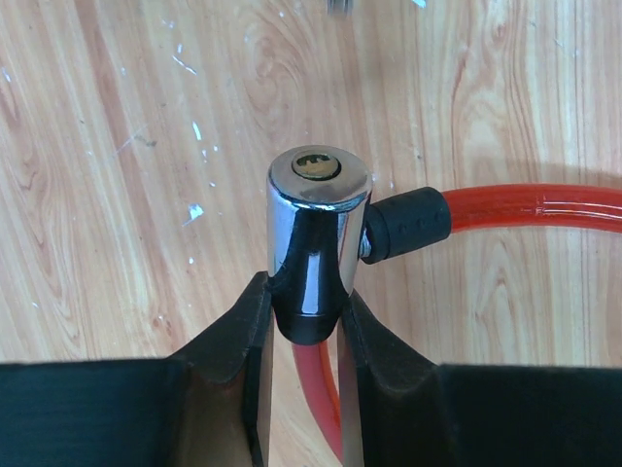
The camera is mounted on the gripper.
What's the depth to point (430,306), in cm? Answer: 17.6 cm
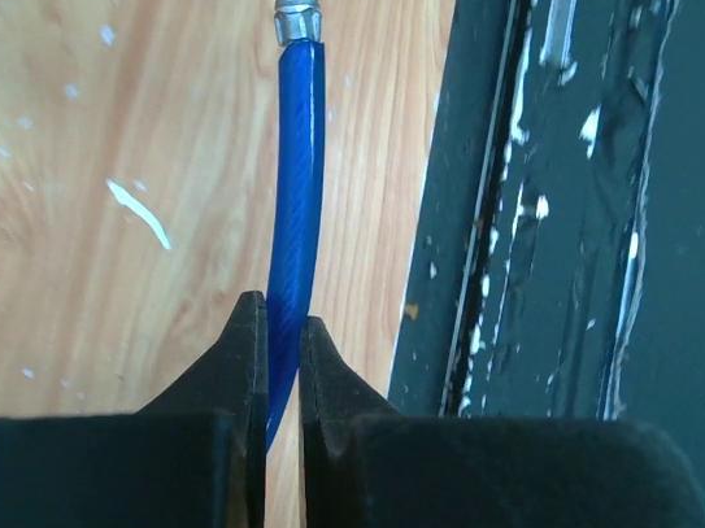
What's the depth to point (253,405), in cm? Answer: 8.6 cm
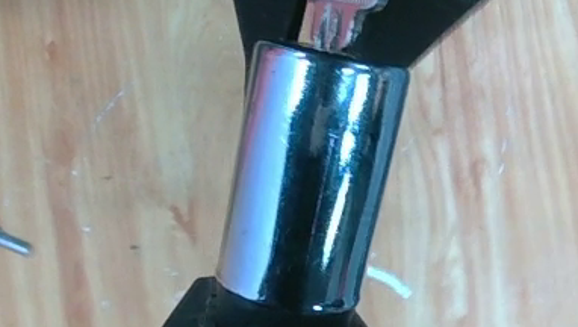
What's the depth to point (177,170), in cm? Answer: 33.0 cm
